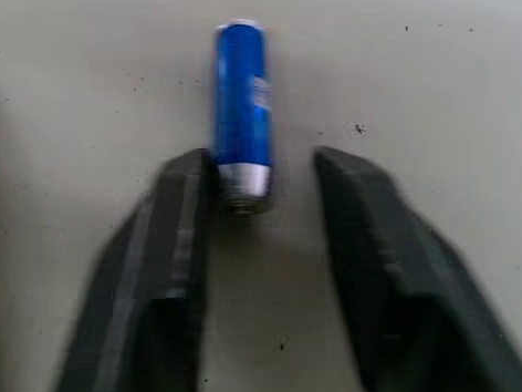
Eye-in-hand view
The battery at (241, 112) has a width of 1.3 cm.
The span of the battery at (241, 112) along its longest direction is 4.8 cm.
